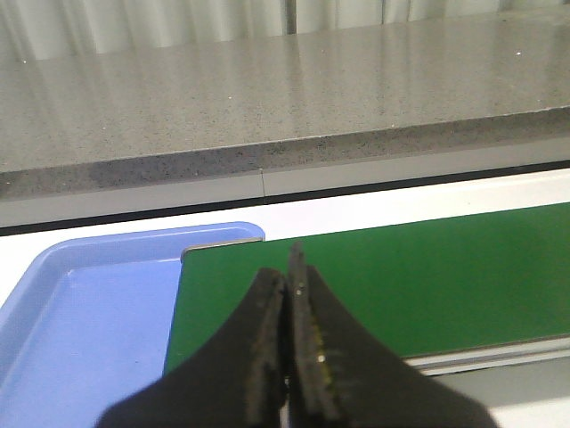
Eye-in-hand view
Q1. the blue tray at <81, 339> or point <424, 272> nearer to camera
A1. point <424, 272>

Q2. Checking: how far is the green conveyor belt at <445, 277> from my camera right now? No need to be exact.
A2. approx. 36 cm

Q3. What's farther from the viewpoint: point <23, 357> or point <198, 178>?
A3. point <198, 178>

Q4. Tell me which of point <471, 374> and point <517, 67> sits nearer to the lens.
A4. point <471, 374>

